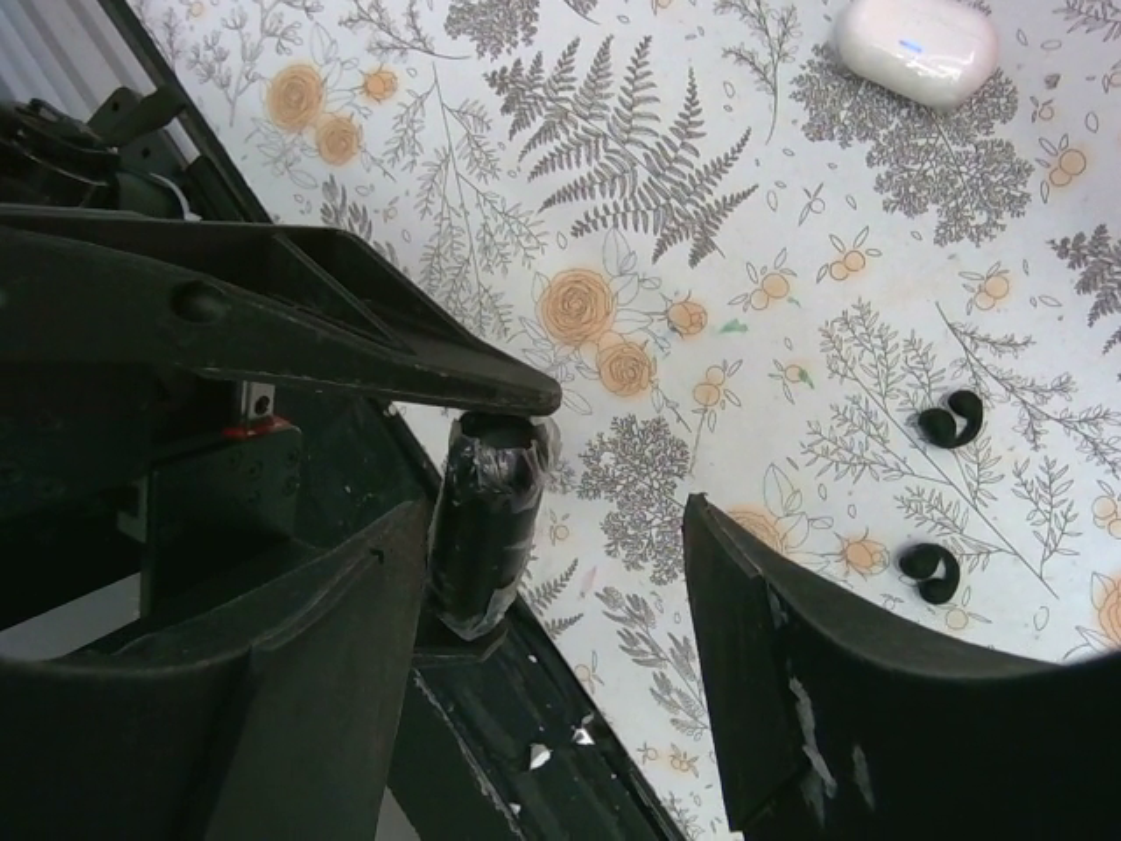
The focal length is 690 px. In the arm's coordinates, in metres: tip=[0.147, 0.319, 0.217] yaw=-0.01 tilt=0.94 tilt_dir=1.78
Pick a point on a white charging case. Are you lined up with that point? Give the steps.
White charging case: at (929, 51)
Going straight down, the gripper lands at: (673, 481)
Offset right in the image: about 0.113 m
Offset up in the image: about 0.185 m
Image right, in the arm's axes = (cos(yaw), sin(yaw)) = (cos(-0.01), sin(-0.01)) = (1.000, -0.010)
Image up, in the arm's axes = (-sin(yaw), cos(yaw)) = (0.010, 1.000)
Move = offset right * image right + offset up * image up = 0.113 * (1.000, -0.010) + 0.185 * (0.010, 1.000) = (0.115, 0.184) m
Target = tip + move = (0.147, 0.319) + (0.115, 0.184) = (0.262, 0.503) m
Length of the move = sqrt(0.115^2 + 0.184^2) = 0.217 m
Lined up (within 0.02 m)? 0.217 >= 0.02, so no
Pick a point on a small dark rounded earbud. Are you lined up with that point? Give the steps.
Small dark rounded earbud: at (936, 421)
Going straight down, the gripper lands at: (673, 481)
Offset right in the image: about 0.117 m
Offset up in the image: about 0.028 m
Image right, in the arm's axes = (cos(yaw), sin(yaw)) = (cos(-0.01), sin(-0.01)) = (1.000, -0.010)
Image up, in the arm's axes = (-sin(yaw), cos(yaw)) = (0.010, 1.000)
Move = offset right * image right + offset up * image up = 0.117 * (1.000, -0.010) + 0.028 * (0.010, 1.000) = (0.117, 0.027) m
Target = tip + move = (0.147, 0.319) + (0.117, 0.027) = (0.264, 0.346) m
Length of the move = sqrt(0.117^2 + 0.027^2) = 0.120 m
Lined up (within 0.02 m)? 0.120 >= 0.02, so no
